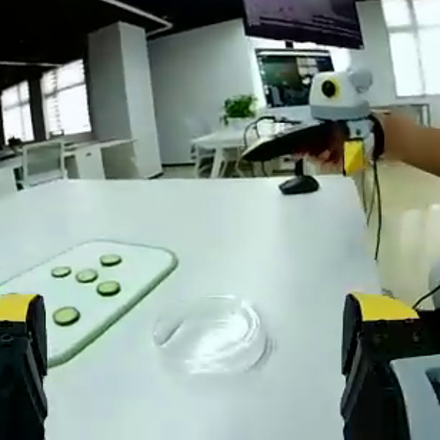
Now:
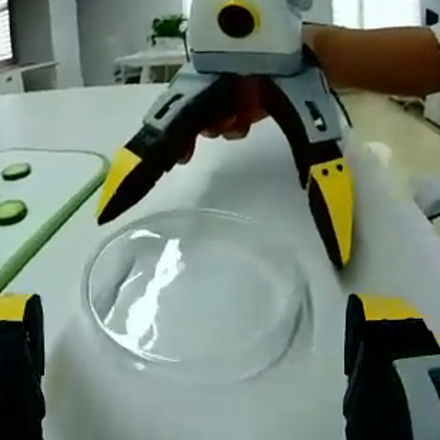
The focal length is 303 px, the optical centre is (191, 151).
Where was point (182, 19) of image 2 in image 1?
[251, 99]
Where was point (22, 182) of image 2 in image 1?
[115, 268]
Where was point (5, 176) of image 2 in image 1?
[102, 263]
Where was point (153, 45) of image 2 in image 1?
[225, 125]
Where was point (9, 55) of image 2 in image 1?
[87, 128]
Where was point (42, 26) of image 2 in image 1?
[119, 104]
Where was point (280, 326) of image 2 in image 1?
[252, 358]
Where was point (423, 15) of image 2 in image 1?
out of view
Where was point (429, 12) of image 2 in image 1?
out of view
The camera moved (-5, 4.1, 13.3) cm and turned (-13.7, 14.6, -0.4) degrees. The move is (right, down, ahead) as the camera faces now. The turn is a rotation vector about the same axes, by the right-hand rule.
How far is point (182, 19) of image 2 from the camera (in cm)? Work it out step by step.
Match in image 1: (251, 99)
Lens distortion: too large to triangulate
Depth by eye ≈ 263.0 cm
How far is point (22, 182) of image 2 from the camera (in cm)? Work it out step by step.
Match in image 1: (115, 268)
Lens distortion: too large to triangulate
Depth by eye ≈ 25.4 cm
